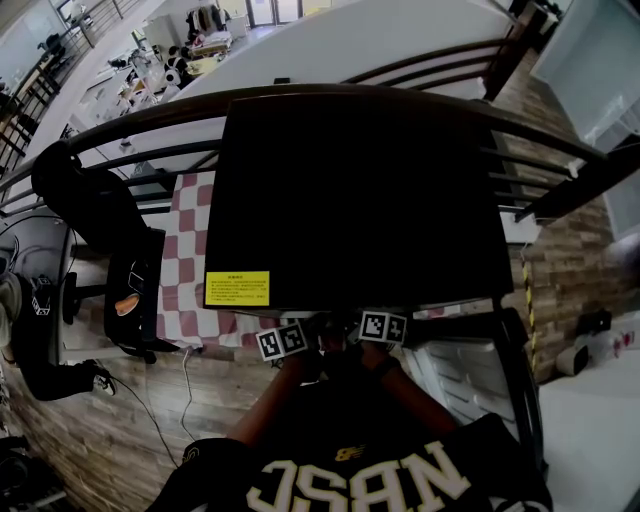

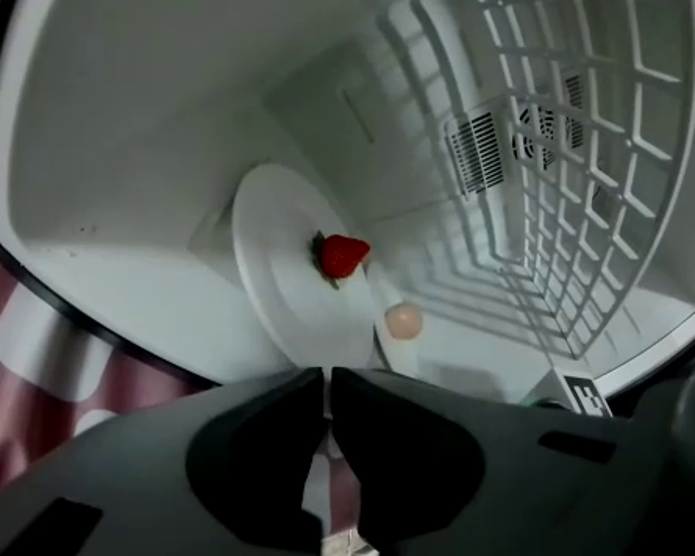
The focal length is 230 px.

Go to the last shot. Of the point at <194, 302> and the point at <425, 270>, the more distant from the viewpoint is the point at <425, 270>.
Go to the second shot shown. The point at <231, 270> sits 9.8 centimetres from the camera.
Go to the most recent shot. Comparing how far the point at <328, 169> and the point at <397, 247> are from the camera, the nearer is the point at <328, 169>.
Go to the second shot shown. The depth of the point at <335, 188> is 23.6 centimetres.
